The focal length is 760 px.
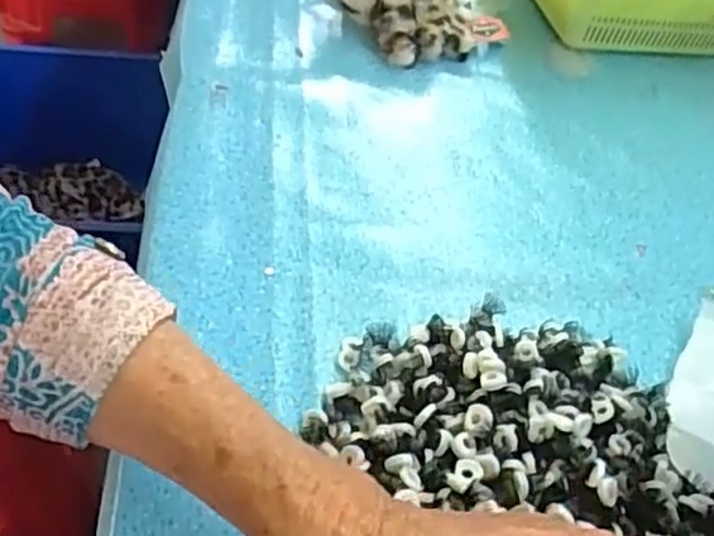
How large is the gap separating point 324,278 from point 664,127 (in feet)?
1.065

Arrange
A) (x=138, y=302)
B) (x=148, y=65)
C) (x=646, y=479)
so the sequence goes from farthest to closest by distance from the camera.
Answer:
(x=148, y=65) → (x=646, y=479) → (x=138, y=302)

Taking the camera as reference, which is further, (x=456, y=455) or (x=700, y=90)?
(x=700, y=90)

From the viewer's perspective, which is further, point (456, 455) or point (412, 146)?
point (412, 146)

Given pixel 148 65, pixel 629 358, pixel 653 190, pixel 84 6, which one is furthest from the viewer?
pixel 84 6

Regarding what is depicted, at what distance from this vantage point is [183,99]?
52.7 cm

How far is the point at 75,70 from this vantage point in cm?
140.1

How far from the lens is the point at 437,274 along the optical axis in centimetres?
44.3

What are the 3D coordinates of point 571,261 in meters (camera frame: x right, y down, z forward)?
(0.132, -0.004, 0.465)

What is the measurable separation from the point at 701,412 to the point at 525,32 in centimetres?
40.2

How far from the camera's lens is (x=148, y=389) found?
0.885 ft

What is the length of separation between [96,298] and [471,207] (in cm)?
27.6

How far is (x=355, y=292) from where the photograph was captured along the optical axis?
0.427m

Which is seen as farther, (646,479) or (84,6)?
(84,6)

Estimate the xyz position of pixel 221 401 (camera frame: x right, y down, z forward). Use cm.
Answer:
(-4.8, 4.7, 27.0)

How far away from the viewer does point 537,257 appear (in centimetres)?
46.4

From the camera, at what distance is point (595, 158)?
54.5 centimetres

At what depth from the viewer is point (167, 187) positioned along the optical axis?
1.515 feet

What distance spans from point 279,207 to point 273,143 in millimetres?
62

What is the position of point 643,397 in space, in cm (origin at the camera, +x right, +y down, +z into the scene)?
(14.5, 6.5, 38.1)

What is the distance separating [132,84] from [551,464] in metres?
1.248

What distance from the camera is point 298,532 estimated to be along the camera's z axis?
0.805 feet

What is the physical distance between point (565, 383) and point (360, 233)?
0.155m
